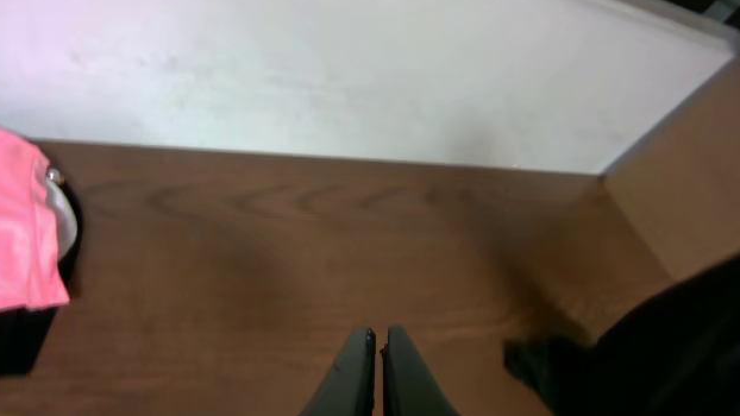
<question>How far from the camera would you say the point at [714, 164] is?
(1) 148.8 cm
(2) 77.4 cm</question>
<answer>2</answer>
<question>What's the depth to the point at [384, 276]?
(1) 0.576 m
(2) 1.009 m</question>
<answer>1</answer>
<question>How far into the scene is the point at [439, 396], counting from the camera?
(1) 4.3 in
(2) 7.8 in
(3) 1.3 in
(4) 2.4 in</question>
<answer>4</answer>
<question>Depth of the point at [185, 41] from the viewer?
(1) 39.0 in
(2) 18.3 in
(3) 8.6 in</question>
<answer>2</answer>
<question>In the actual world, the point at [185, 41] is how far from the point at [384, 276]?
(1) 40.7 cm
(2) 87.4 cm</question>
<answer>1</answer>
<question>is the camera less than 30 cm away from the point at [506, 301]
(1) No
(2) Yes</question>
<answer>1</answer>
